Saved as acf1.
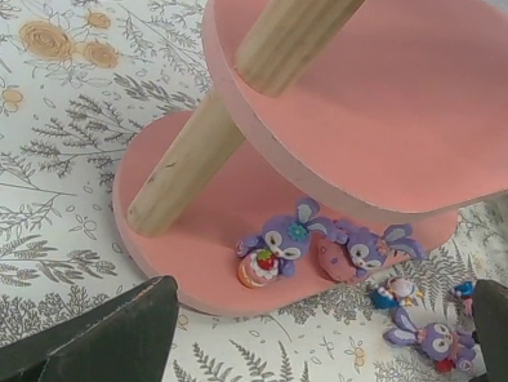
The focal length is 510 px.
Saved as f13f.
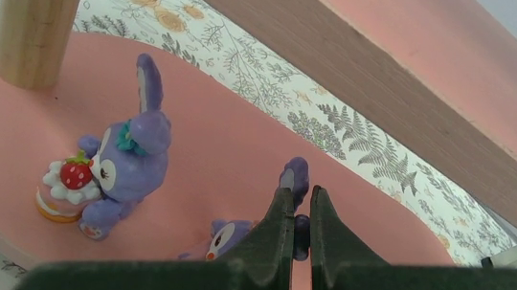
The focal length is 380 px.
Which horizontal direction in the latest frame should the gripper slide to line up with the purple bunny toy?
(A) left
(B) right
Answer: A
